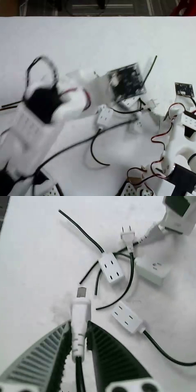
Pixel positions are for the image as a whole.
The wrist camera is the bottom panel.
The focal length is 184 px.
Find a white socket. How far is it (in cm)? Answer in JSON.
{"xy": [128, 316], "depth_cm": 30.3}
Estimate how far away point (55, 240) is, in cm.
39.2
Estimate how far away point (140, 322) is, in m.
0.295
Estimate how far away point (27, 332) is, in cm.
38.5
